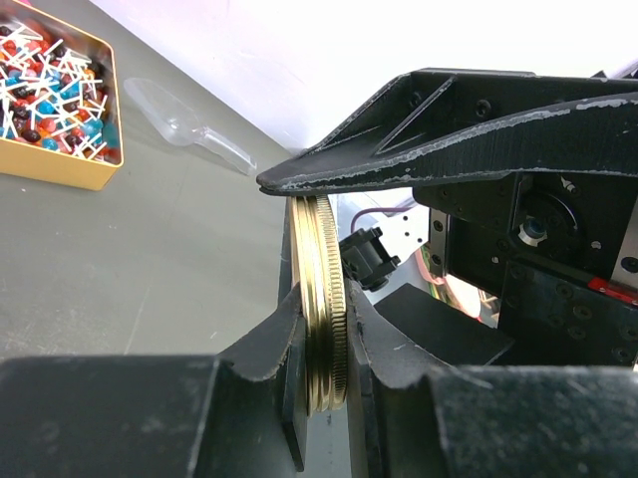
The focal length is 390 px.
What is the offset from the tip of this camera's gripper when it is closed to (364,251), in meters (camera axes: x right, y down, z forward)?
(0.056, -0.002, 0.401)

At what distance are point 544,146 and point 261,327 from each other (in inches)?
3.61

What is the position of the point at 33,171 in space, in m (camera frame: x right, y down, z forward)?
(-0.286, -0.067, 0.378)

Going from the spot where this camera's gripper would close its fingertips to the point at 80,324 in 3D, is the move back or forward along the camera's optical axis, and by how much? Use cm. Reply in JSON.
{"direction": "forward", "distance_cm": 21.1}

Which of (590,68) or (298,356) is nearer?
(298,356)

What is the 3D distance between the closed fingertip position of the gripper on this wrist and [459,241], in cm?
8.1

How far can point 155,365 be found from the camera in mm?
34

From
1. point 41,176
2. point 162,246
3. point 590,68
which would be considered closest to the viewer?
point 41,176

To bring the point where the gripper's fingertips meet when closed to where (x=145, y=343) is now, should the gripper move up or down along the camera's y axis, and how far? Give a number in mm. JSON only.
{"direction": "down", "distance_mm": 87}

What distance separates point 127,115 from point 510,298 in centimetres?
52.6

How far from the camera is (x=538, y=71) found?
703 millimetres

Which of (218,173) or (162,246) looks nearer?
(162,246)

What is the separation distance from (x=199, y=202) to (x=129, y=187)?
9.7 cm

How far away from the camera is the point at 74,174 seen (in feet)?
1.304

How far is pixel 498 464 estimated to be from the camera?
0.093 ft

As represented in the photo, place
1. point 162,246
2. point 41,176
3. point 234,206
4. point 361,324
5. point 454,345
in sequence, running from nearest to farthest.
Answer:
point 361,324 < point 454,345 < point 41,176 < point 162,246 < point 234,206

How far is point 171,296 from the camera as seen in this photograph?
0.444 metres

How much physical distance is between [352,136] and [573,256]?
0.323ft

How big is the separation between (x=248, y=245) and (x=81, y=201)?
225mm

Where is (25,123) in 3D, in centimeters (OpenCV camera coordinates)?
(-30.3, -11.8, 39.1)

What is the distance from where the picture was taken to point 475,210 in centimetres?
16.2

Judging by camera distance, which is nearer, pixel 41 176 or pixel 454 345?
pixel 454 345

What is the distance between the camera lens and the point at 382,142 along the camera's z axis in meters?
0.126

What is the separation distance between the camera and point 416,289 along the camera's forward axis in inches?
8.46

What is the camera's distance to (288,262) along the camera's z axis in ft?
2.046

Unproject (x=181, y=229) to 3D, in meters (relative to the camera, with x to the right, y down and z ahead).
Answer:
(-0.182, -0.013, 0.498)

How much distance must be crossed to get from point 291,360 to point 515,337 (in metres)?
0.132
